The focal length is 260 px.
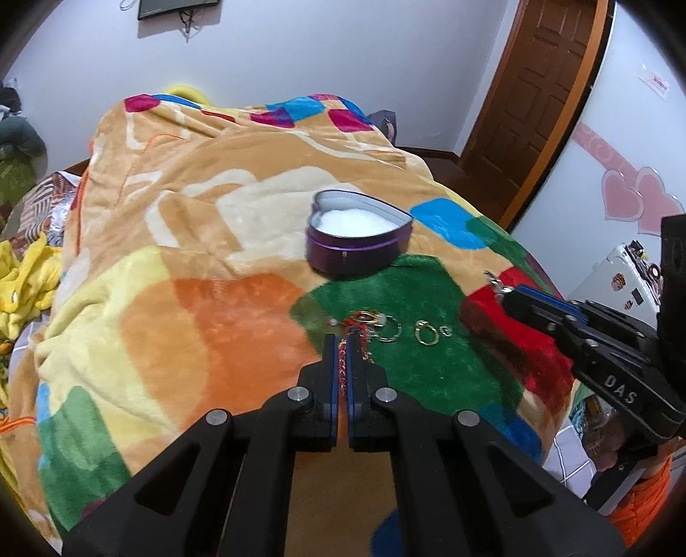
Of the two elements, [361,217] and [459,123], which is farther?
[459,123]

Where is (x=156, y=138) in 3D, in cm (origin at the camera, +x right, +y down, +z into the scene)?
(-38.5, -28.4, 38.6)

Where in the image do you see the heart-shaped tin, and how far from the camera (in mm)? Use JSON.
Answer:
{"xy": [357, 253], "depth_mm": 206}

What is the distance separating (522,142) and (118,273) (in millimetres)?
2114

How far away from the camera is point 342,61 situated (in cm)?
110.4

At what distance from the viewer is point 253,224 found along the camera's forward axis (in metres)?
0.250

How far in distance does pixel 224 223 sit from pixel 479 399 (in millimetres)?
272

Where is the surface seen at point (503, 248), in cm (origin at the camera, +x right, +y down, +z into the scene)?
(21.3, -3.7, 30.5)

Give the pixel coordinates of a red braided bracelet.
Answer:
[343,364]

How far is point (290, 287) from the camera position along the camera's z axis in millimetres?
206

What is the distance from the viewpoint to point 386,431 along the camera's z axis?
0.222ft

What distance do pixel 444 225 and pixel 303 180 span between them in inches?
7.23

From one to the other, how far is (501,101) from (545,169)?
1.066m

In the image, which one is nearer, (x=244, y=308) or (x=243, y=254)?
(x=244, y=308)

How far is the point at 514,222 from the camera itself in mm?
1087

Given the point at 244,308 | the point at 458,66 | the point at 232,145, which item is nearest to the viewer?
the point at 244,308

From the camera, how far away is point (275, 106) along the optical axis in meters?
0.653

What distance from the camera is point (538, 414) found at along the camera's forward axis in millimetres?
154

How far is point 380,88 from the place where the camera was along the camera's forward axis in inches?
52.30
